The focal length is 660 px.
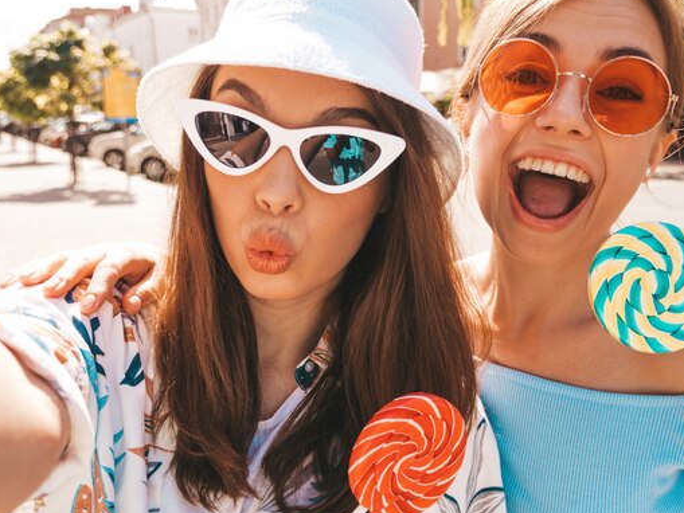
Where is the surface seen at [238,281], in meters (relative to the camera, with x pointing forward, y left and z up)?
(1.81, 0.28, -0.07)

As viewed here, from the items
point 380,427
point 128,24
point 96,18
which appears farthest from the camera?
point 96,18

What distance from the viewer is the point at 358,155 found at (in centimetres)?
153

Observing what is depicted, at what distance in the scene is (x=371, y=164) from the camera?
155 centimetres

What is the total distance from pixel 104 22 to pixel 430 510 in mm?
77347

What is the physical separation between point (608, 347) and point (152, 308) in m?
1.27

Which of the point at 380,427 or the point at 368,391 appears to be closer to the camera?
the point at 380,427

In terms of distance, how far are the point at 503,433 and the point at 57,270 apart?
4.27ft

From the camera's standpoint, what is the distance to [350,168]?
154 centimetres

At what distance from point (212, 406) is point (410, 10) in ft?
3.69

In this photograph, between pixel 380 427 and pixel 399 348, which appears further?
pixel 399 348

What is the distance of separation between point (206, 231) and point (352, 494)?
766 mm

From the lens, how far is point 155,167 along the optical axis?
58.1ft

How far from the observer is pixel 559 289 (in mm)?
2020

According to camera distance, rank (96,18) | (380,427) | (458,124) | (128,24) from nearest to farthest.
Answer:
1. (380,427)
2. (458,124)
3. (128,24)
4. (96,18)

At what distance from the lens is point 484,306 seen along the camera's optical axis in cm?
225

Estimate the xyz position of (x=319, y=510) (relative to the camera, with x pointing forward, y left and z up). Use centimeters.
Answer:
(155, 5, -60)

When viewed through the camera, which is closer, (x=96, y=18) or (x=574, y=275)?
(x=574, y=275)

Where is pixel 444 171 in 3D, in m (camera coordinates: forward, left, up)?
(1.83, -0.29, 0.24)

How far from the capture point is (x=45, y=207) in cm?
1486

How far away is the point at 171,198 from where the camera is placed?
6.38 ft

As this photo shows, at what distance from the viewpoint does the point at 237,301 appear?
179 cm

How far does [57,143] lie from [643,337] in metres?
39.7
